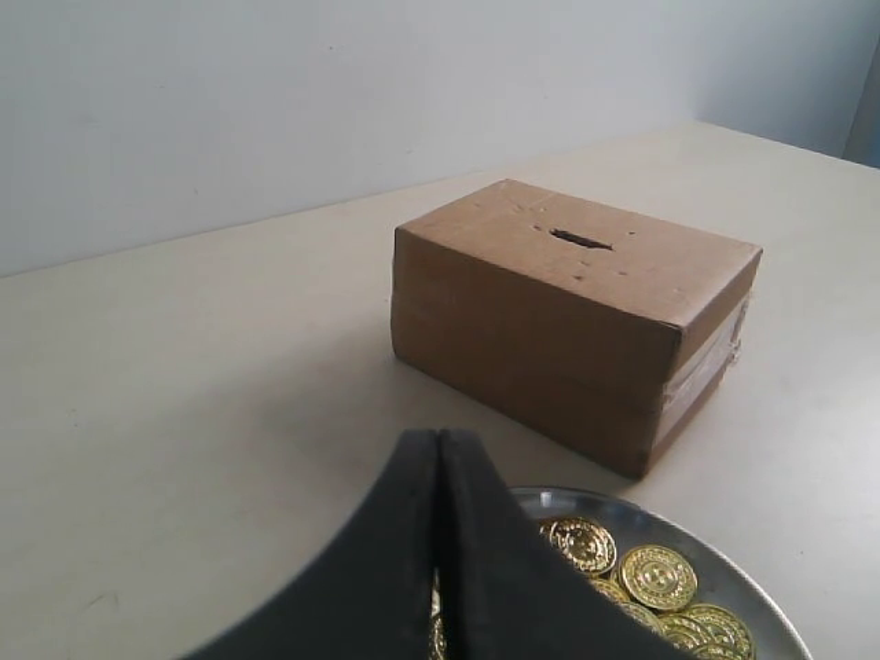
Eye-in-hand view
To centre the gold coin at (657, 576) by extending the frame, which side should I extend, right or left?
Right
The gold coin at (657, 576) is smaller than the box at (585, 316) in real life: false or true?
True
If the length of the box at (585, 316) is found by multiplying the length of the gold coin at (657, 576) by some factor, would a factor bigger than 1 be wrong?
No
